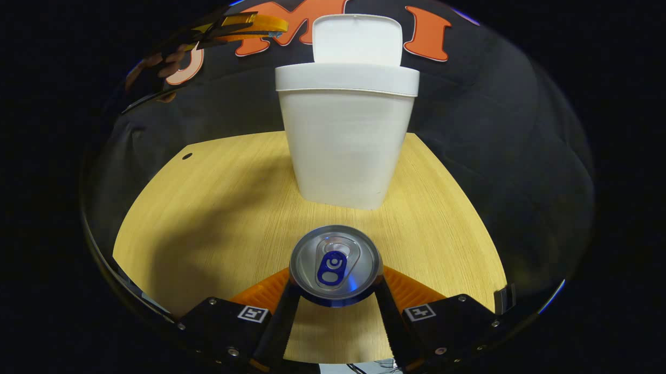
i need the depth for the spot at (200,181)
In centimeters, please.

38.5 cm

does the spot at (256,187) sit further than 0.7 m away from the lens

no

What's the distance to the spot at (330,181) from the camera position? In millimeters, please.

297 mm

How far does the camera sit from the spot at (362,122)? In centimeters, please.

20.6 cm

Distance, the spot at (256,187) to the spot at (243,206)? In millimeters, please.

66 mm

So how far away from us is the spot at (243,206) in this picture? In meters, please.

0.326 m

